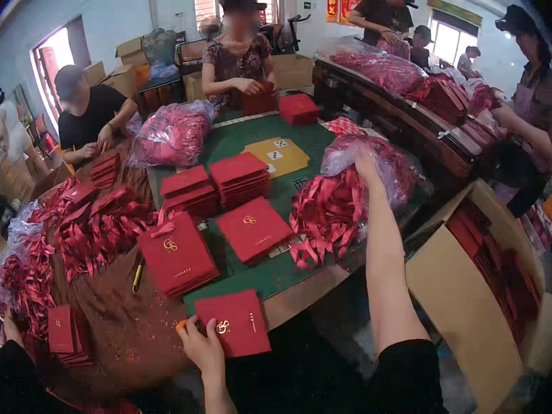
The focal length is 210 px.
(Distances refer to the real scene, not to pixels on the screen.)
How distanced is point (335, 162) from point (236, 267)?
16.50 inches

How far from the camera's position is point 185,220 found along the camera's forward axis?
43.8cm

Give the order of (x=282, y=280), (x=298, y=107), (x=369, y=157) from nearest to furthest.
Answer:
(x=282, y=280) < (x=369, y=157) < (x=298, y=107)

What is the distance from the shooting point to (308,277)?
47.1 cm

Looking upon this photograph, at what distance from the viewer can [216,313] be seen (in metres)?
0.406

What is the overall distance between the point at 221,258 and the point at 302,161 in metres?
0.440

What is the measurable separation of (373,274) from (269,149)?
592 millimetres

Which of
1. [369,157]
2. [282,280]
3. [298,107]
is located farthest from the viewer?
[298,107]

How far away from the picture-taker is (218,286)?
446mm

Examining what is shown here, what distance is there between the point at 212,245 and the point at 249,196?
0.164 meters

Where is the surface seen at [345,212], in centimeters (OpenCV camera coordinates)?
(18.3, 1.3, 54.0)

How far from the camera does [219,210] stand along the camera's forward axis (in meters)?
0.555

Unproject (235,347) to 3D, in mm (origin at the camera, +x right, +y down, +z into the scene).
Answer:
(-82, 293, 367)

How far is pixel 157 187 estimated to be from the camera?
0.639 m

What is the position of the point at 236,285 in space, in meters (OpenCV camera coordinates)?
(-0.088, 0.178, 0.450)

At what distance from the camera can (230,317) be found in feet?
1.308

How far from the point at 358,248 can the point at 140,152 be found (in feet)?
2.576

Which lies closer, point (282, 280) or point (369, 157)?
point (282, 280)

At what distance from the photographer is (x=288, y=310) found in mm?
442

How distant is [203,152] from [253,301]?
53.8 centimetres

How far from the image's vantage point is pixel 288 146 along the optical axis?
2.624 feet

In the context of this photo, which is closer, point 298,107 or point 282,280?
point 282,280
